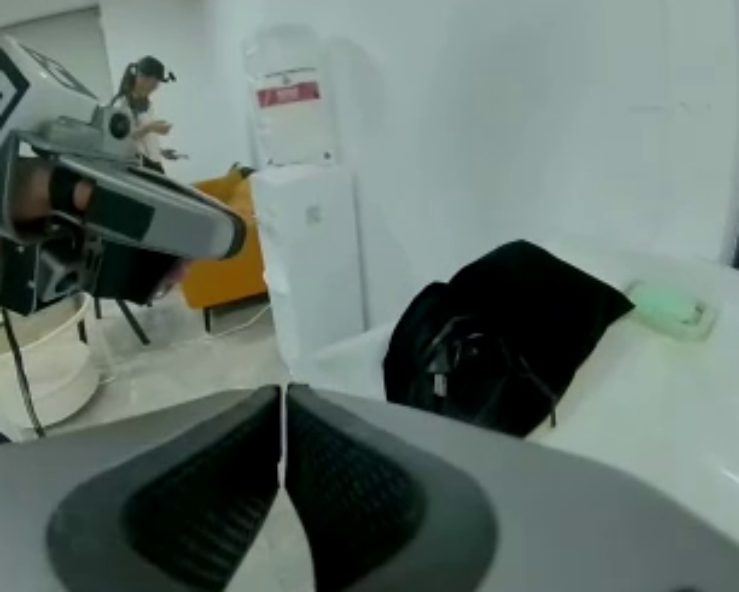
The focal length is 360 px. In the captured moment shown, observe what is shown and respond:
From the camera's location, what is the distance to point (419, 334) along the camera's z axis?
15.00 inches

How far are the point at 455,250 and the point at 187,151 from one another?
3487mm

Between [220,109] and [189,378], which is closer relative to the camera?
[189,378]

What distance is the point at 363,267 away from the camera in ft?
4.403

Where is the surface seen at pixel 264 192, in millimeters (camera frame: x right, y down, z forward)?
(-349, -343, 1153)

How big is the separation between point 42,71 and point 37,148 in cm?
4.5

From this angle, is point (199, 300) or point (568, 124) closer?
point (568, 124)

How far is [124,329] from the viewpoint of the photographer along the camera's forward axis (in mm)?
1767

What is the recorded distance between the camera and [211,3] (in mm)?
2222

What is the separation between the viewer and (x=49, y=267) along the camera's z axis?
0.165 metres

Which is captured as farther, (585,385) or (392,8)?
(392,8)

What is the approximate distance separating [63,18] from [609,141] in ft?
14.861

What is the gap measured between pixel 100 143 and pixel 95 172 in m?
0.052

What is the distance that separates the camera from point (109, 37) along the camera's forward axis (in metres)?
2.435

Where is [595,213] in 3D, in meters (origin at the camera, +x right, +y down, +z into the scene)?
(0.369, -0.115, 0.560)

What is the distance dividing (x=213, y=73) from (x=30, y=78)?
11.941ft

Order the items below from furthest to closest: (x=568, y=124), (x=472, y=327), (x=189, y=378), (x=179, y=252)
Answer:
(x=189, y=378), (x=568, y=124), (x=472, y=327), (x=179, y=252)

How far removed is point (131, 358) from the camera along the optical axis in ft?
5.162

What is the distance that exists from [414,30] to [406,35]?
1.10 inches

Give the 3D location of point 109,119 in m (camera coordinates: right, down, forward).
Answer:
(-0.163, -0.107, 0.174)

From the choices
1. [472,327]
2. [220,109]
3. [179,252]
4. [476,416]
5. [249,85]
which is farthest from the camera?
[220,109]

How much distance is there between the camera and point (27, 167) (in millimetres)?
135

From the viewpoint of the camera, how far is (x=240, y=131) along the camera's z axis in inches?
102.66
